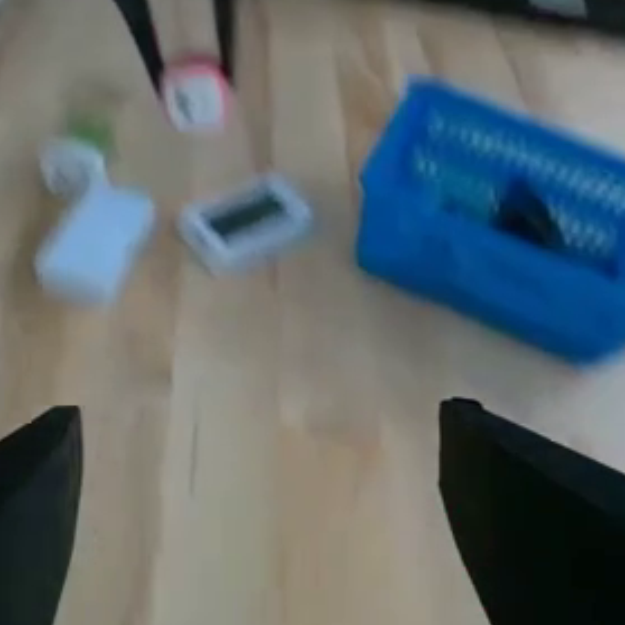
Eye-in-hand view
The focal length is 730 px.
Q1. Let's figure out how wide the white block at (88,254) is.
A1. Around 1.5 inches.

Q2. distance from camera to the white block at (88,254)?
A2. Around 12.8 inches.

